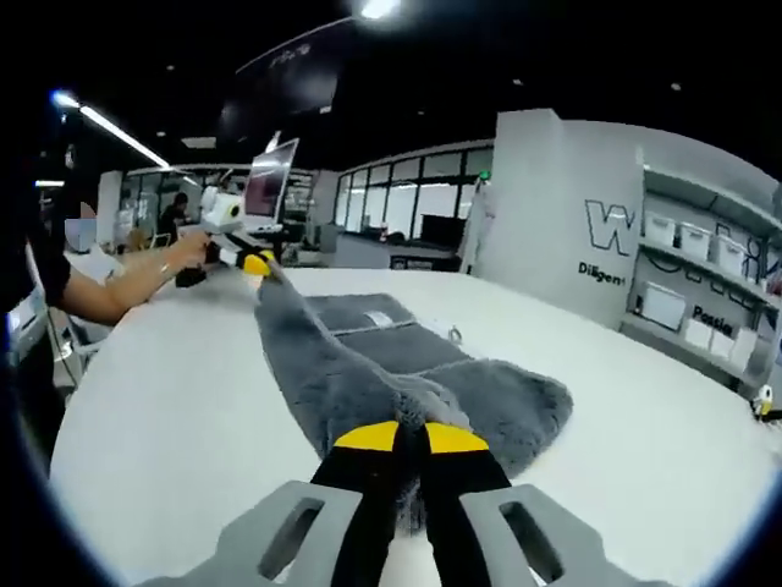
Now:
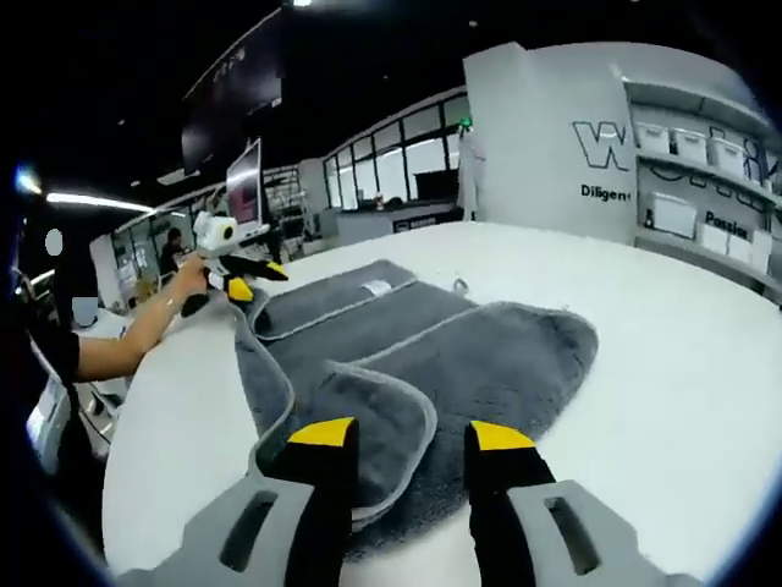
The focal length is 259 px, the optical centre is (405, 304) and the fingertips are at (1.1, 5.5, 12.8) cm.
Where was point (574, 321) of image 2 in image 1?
[557, 387]
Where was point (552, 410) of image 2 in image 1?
[531, 453]
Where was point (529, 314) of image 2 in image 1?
[517, 374]
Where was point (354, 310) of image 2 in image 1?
[356, 334]
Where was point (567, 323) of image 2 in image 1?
[550, 388]
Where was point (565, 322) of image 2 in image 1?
[549, 387]
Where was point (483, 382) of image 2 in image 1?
[473, 422]
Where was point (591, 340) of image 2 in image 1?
[567, 405]
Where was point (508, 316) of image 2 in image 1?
[499, 372]
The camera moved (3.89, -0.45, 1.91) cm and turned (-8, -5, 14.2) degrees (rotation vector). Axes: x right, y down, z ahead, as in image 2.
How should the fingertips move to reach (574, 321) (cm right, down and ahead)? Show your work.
Same point in image 1: (557, 387)
Lens distortion: too large to triangulate
Depth by eye ≈ 22.0 cm
Right of the camera ≈ 17.1 cm
Down from the camera ≈ 1.6 cm
Offset = (right, down, depth) − fingertips = (17.1, 1.6, 22.0) − (1.1, 5.5, 12.8) = (16.0, -3.9, 9.2) cm
Is that point where the fingertips would close? no
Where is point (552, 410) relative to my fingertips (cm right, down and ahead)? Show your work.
Same point in image 1: (531, 453)
Lens distortion: too large to triangulate
Depth by eye ≈ 15.3 cm
Right of the camera ≈ 10.6 cm
Down from the camera ≈ 7.6 cm
Offset = (right, down, depth) − fingertips = (10.6, 7.6, 15.3) − (1.1, 5.5, 12.8) = (9.5, 2.1, 2.5) cm
Is that point where the fingertips would close? no
